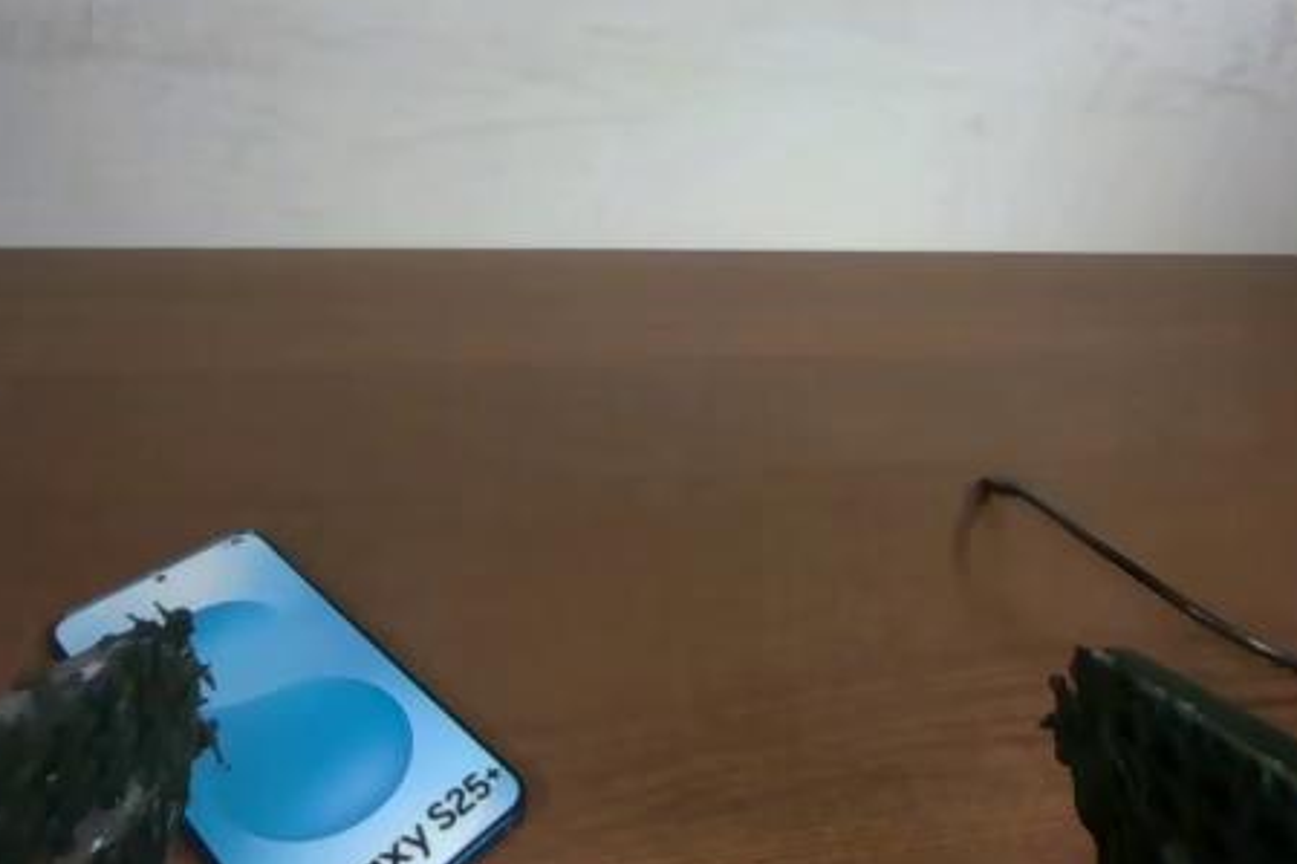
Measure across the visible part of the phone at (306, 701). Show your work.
Real size ≈ 7.5 cm
Edges: (191, 824), (369, 635)
Size in pixels = √((369 - 191)² + (824 - 635)²) = 260 px
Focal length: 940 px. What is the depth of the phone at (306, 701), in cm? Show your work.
Depth = focal length · real size / size in pixels = 940 · 7.5 / 260 = 27.1 cm
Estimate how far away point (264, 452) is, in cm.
41.7
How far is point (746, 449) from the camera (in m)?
0.455
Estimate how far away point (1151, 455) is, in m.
0.485
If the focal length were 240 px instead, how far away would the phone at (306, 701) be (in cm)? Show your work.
Depth = focal length · real size / size in pixels = 240 · 7.5 / 260 = 6.9 cm
